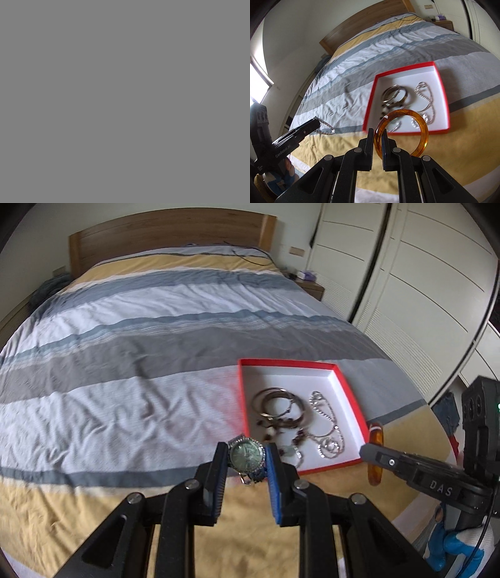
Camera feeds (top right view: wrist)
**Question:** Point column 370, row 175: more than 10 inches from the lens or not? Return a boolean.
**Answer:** false

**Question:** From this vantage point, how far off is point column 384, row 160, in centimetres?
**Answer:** 7.0

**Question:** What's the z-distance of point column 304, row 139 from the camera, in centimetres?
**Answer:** 43.6

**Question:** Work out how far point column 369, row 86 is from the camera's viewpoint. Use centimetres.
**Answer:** 37.3

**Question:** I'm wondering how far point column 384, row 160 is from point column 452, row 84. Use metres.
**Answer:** 0.261

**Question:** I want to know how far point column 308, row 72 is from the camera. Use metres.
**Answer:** 1.556

